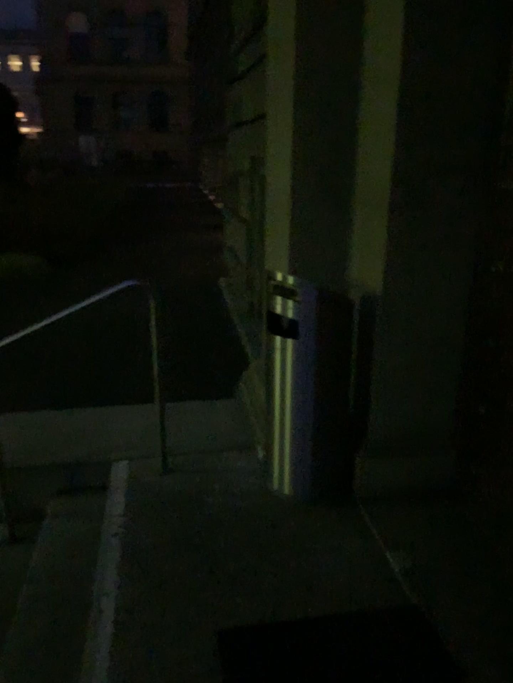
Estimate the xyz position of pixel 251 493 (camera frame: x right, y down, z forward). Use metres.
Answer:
(-0.02, 0.73, 2.63)

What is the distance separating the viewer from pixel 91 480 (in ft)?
9.60

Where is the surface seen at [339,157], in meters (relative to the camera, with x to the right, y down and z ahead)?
(0.39, -0.82, 2.65)

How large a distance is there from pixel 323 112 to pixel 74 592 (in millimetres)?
2277

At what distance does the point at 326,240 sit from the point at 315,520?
50.6 inches

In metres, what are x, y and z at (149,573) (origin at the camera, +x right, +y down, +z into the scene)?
(-0.39, 0.90, 2.14)

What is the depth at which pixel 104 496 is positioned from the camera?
282 cm

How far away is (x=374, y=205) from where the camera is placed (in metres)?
2.36

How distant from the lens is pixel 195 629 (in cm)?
189

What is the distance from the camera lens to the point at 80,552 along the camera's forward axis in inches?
97.6

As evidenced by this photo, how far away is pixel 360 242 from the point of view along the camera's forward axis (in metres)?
2.56

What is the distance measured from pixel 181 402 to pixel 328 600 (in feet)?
5.86

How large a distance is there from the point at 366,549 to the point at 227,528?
0.57m

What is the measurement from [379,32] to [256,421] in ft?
6.41

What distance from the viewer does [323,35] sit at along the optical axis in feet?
8.13

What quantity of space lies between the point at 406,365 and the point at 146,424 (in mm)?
1544

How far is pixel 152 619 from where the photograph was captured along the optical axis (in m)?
1.94

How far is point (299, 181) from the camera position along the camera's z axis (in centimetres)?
263
